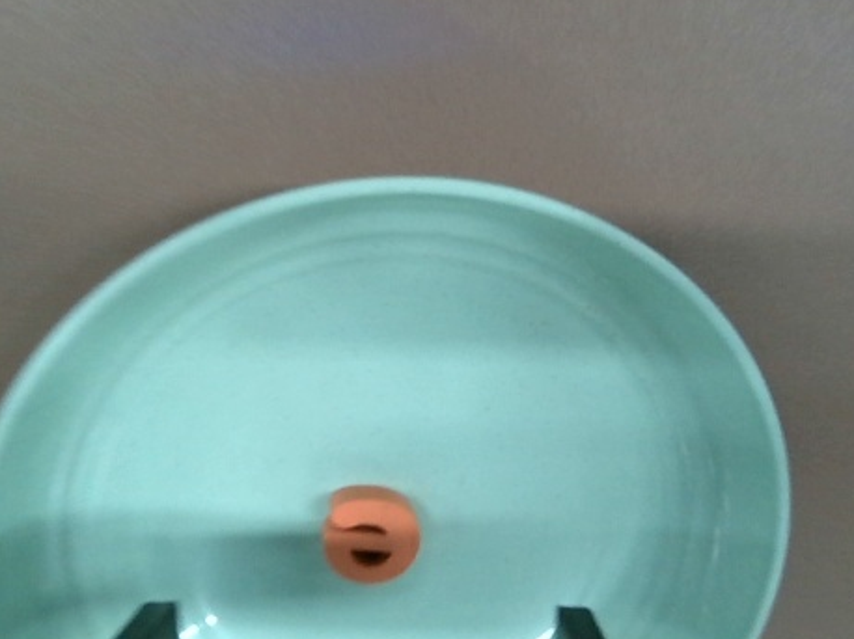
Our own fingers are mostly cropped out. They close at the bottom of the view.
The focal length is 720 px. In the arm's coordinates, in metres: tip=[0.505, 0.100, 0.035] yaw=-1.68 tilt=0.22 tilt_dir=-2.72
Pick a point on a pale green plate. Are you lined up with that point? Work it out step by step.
Pale green plate: pixel (381, 330)
Going straight down, the gripper lands at: (366, 566)
Offset right in the picture ≈ 0.006 m
Offset up in the picture ≈ 0.063 m
Picture right, in the arm's axes = (cos(yaw), sin(yaw)) = (cos(-1.68), sin(-1.68)) = (-0.109, -0.994)
Picture up, in the arm's axes = (-sin(yaw), cos(yaw)) = (0.994, -0.109)
Move = offset right * picture right + offset up * picture up = 0.006 * (-0.109, -0.994) + 0.063 * (0.994, -0.109) = (0.062, -0.013) m
New position = tip + move = (0.505, 0.100) + (0.062, -0.013) = (0.567, 0.087) m
Distance to move = sqrt(0.062^2 + (-0.013)^2) = 0.063 m
Lined up (within 0.02 m)? 0.063 >= 0.02, so no
